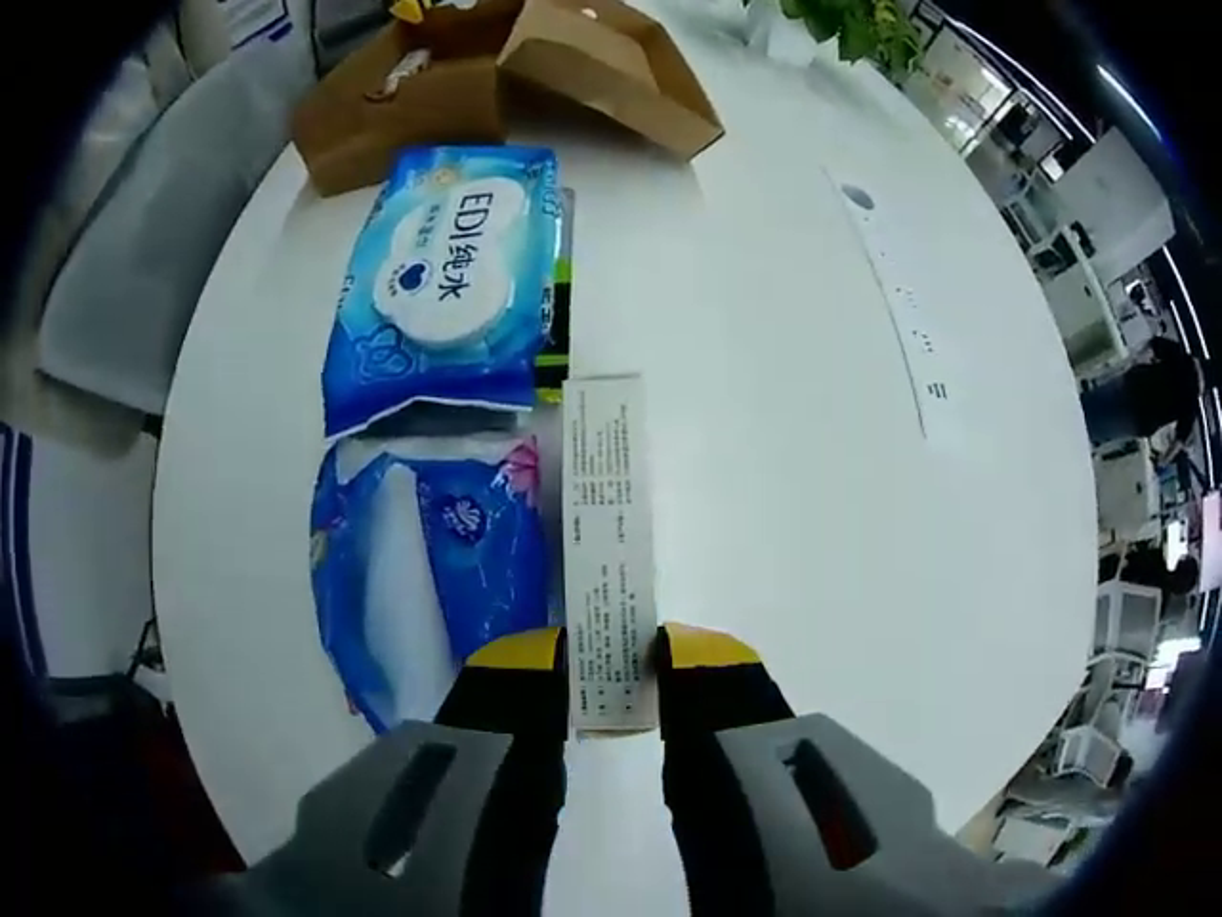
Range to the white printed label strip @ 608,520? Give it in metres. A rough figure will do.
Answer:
0.12 metres
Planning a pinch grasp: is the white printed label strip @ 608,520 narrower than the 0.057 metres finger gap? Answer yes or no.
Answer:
yes
